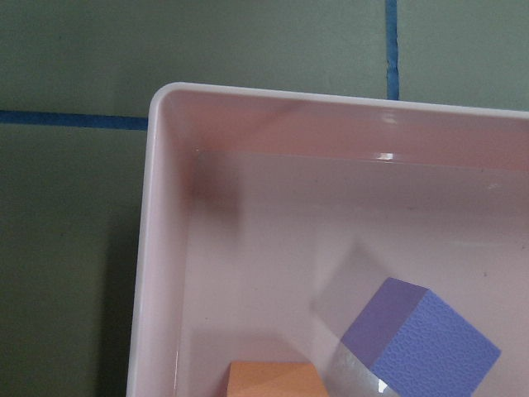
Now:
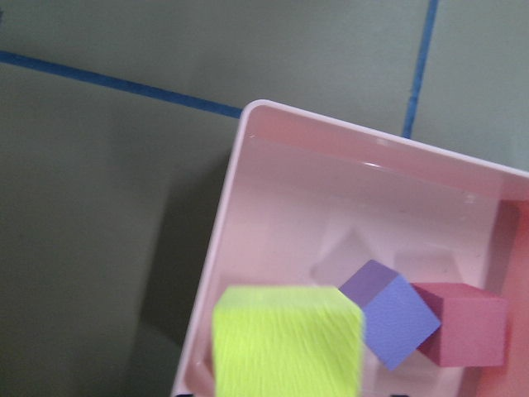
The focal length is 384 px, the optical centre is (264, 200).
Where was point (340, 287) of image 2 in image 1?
[355, 320]
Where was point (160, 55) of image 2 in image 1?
[75, 75]
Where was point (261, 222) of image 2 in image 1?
[232, 254]
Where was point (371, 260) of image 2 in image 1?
[388, 278]
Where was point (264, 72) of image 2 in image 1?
[204, 72]
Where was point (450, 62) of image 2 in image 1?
[426, 20]
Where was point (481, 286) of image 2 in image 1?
out of view
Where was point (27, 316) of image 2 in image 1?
out of view
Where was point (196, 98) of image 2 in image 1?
[125, 117]
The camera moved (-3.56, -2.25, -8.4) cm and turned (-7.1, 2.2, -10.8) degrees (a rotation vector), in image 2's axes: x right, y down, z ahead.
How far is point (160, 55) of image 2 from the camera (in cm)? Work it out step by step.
Same point in image 1: (75, 75)
Lens distortion: small
Corrected for the turn = (75, 75) rotated by (7.1, -2.2, 10.8) degrees = (79, -21)
Parallax in x = 79 - 160 = -81 px
Pixels from centre = 79 - 264 = -185 px
Depth = (focal length * move right - pixels from centre * move ahead) / parallax = (384 * (-3.56) - (-185) * (-8.4)) / (-81) = (-1367.04 - 1554) / (-81) = -2921.04 / (-81) = 36.1 cm
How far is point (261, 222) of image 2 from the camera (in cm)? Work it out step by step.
Same point in image 1: (232, 254)
Lens distortion: small
Corrected for the turn = (232, 254) rotated by (7.1, -2.2, 10.8) degrees = (212, 198)
Parallax in x = 212 - 261 = -49 px
Pixels from centre = 212 - 264 = -52 px
Depth = (focal length * move right - pixels from centre * move ahead) / parallax = (384 * (-3.56) - (-52) * (-8.4)) / (-49) = (-1367.04 - 436.8) / (-49) = -1803.84 / (-49) = 36.8 cm
